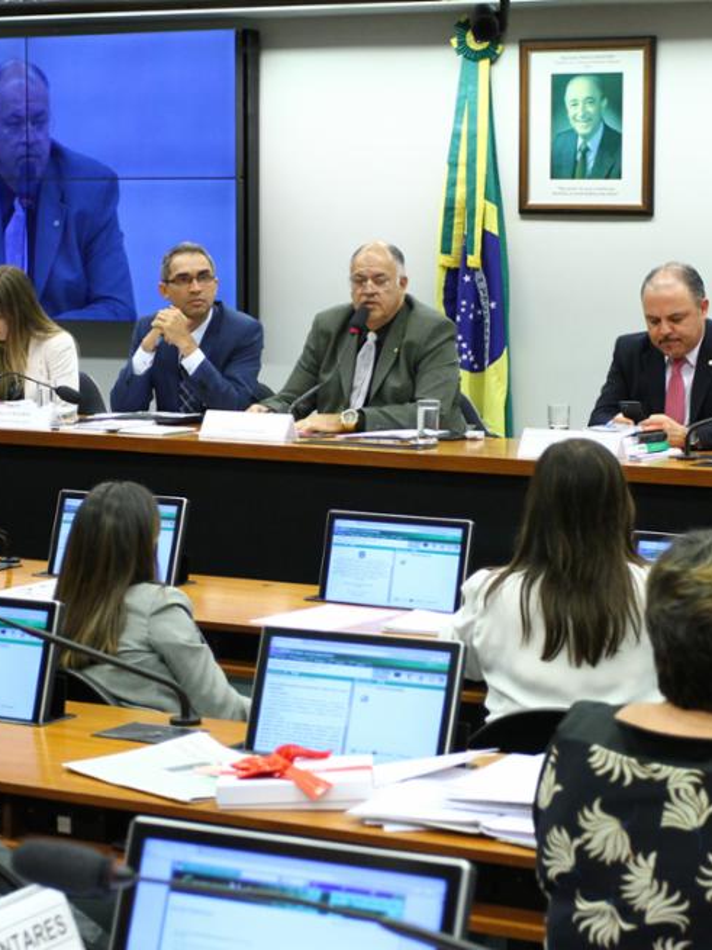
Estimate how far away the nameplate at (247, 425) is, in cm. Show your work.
Opposite edges: (200, 426), (295, 429)
True span ~ 32.0 cm
Apparent span = sqrt((295 - 200)**2 + (429 - 426)**2) = 95 px
Focal length ~ 1740 px
Distance = focal length * true span / apparent span = 1740 * 32.0 / 95 = 586.1 cm
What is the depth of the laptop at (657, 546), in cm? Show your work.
Opposite edges: (633, 536), (678, 536)
True span ~ 11.3 cm
Apparent span = 678 - 633 = 45 px
Distance = focal length * true span / apparent span = 1740 * 11.3 / 45 = 436.9 cm
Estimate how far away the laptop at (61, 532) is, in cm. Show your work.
Opposite edges: (52, 532), (184, 541)
True span ~ 37.5 cm
Apparent span = sqrt((184 - 52)**2 + (541 - 532)**2) = 132 px
Distance = focal length * true span / apparent span = 1740 * 37.5 / 132 = 494.3 cm
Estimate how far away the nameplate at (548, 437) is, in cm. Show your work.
Opposite edges: (517, 446), (625, 446)
True span ~ 33.5 cm
Apparent span = 625 - 517 = 108 px
Distance = focal length * true span / apparent span = 1740 * 33.5 / 108 = 539.7 cm
